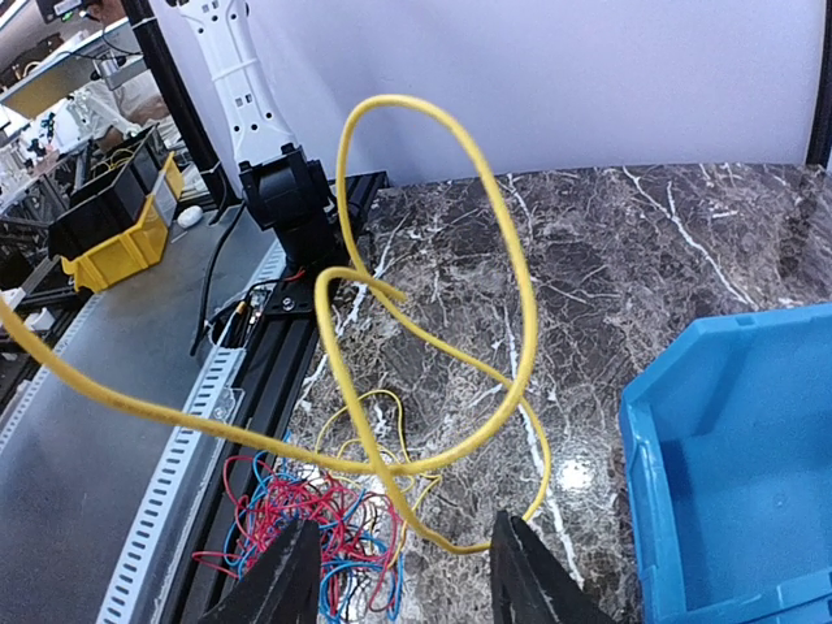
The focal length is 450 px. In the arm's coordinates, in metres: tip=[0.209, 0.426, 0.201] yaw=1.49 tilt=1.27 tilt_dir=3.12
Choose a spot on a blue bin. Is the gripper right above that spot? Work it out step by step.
Blue bin: at (726, 419)
Where the gripper would land: below the image
Error right in the image ≈ 0.189 m
Error up in the image ≈ 0.095 m
Image right, in the arm's axes = (cos(yaw), sin(yaw)) = (cos(1.49), sin(1.49)) = (0.081, 0.997)
Image up, in the arm's axes = (-sin(yaw), cos(yaw)) = (-0.997, 0.081)
Move = error right * image right + error up * image up = 0.189 * (0.081, 0.997) + 0.095 * (-0.997, 0.081) = (-0.079, 0.196) m
New position = tip + move = (0.209, 0.426) + (-0.079, 0.196) = (0.130, 0.622) m
Length of the move = sqrt((-0.079)^2 + 0.196^2) = 0.211 m
Lined up (within 0.02 m)? 0.211 >= 0.02, so no
